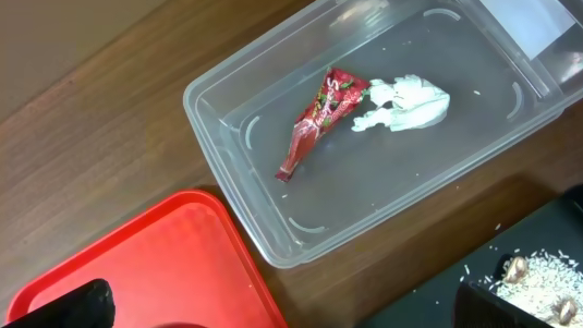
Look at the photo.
depth of the red wrapper at (x=318, y=120) = 37.5 centimeters.
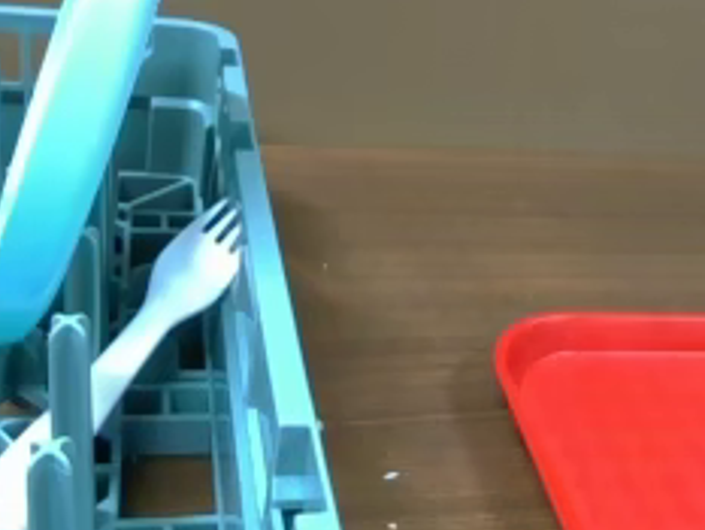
depth of the rack wall at (x=298, y=404) = 23.7 centimeters.
